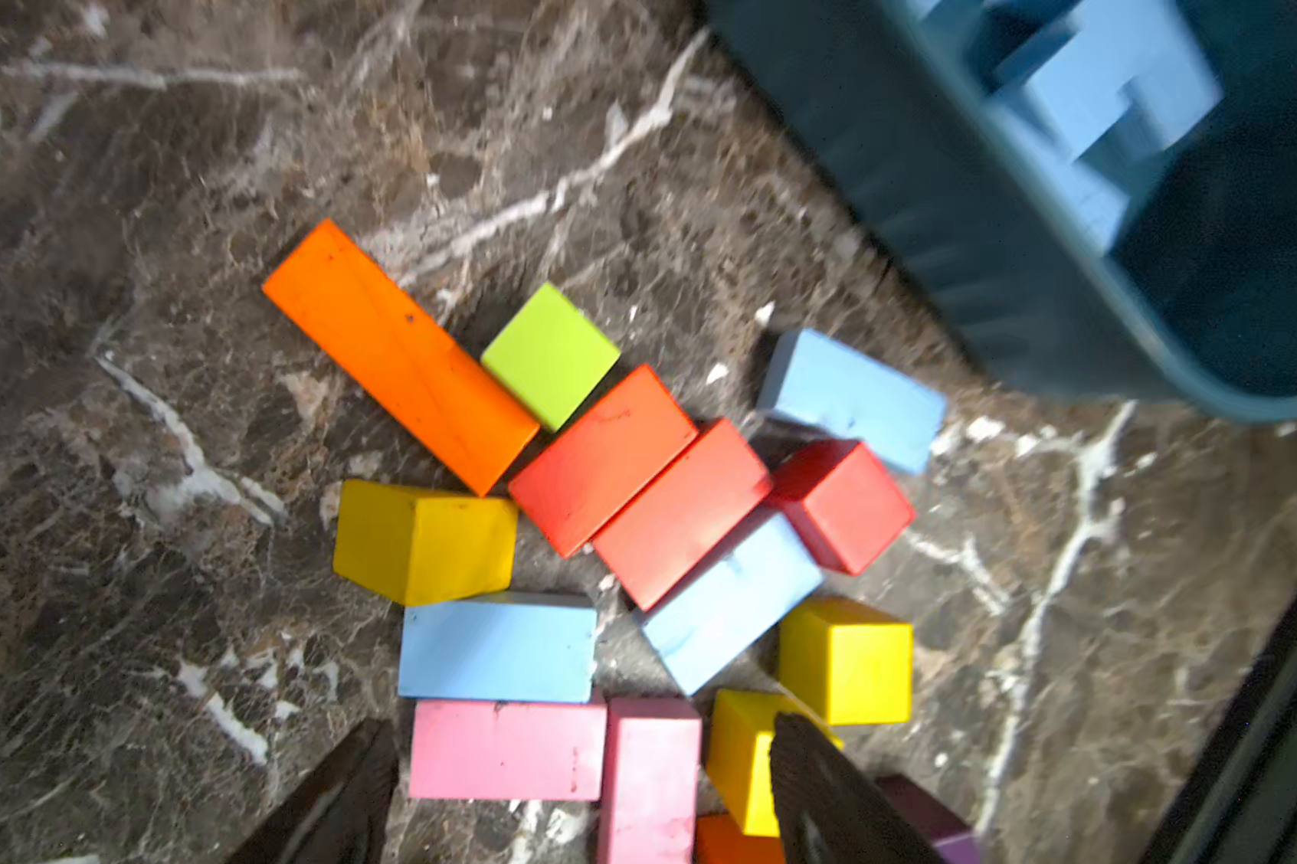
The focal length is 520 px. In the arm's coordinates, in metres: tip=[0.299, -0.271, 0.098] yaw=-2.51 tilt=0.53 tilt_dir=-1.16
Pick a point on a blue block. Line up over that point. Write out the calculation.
Blue block: at (496, 648)
Where the gripper would land: (547, 628)
Error right in the image: about -0.016 m
Error up in the image: about -0.005 m
Image right, in the arm's axes = (cos(yaw), sin(yaw)) = (cos(-2.51), sin(-2.51)) = (-0.807, -0.590)
Image up, in the arm's axes = (-sin(yaw), cos(yaw)) = (0.590, -0.807)
Move = error right * image right + error up * image up = -0.016 * (-0.807, -0.590) + (-0.005) * (0.590, -0.807) = (0.010, 0.013) m
Goal = tip + move = (0.299, -0.271) + (0.010, 0.013) = (0.309, -0.258) m
Length of the move = sqrt(0.010^2 + 0.013^2) = 0.016 m
Lined up before moving (within 0.02 m)? 0.016 < 0.02, so yes
